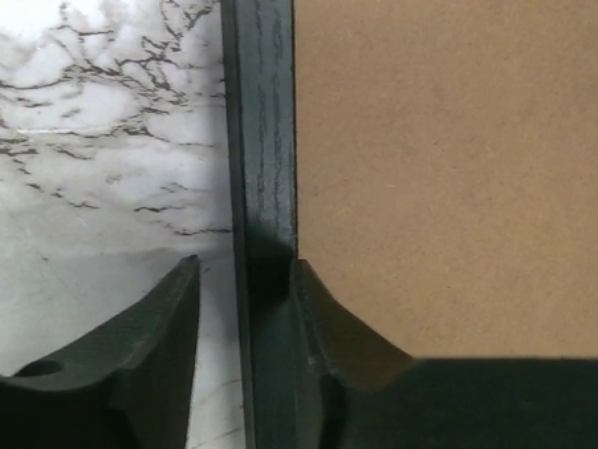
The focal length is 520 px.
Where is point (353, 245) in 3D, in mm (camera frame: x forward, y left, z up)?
(161, -16, -6)

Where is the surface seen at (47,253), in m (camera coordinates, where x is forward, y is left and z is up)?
(0.139, 0.069, -0.008)

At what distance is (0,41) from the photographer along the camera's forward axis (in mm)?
119

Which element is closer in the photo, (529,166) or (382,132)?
(382,132)

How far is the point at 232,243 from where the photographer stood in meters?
0.16

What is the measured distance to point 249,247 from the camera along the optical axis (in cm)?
14.4

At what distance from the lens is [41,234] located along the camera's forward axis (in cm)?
13.7

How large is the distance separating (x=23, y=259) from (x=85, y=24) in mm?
64

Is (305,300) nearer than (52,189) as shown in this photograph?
Yes

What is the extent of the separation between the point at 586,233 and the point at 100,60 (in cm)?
17.3

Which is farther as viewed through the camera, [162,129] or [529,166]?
[529,166]

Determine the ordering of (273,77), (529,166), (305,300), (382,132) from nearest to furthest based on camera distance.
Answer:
(305,300), (273,77), (382,132), (529,166)

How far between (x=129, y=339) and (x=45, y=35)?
82 millimetres

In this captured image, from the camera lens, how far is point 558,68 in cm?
16.4

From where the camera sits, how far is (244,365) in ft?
0.55

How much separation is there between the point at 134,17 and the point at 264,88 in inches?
1.49

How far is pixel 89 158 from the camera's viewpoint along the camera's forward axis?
13.5cm

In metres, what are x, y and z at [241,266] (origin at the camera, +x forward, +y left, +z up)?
(0.149, 0.016, -0.012)

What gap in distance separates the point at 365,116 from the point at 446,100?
0.083 feet

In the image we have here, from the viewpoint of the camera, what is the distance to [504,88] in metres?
0.16

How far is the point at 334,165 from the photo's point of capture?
0.15 metres

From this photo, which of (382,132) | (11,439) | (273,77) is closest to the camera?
(11,439)

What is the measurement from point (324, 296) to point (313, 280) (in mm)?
12
